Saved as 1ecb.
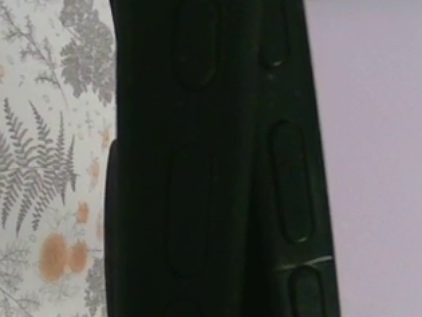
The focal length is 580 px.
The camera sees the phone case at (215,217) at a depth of 5.3 cm.
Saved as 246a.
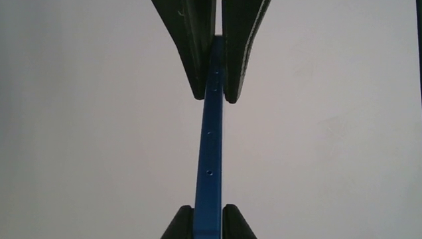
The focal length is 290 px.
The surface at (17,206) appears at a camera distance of 51.2 cm.
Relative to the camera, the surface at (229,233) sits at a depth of 7.3 cm.
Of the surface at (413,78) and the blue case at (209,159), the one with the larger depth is the surface at (413,78).
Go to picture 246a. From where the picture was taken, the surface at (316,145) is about 62.0 cm away.
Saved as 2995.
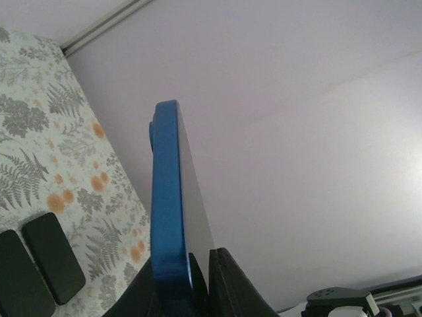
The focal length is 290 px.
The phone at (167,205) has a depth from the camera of 7.0 cm.
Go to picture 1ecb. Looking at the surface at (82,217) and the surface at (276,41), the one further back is the surface at (82,217).
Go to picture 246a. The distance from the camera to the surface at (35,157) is 51.3 cm.
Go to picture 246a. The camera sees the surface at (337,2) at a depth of 60.0 cm.
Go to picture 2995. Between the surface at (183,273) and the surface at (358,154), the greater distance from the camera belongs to the surface at (358,154).
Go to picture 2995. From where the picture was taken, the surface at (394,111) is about 74.6 cm away.
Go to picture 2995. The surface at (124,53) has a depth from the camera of 78.7 cm.
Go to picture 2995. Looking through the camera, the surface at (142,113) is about 82.1 cm away.
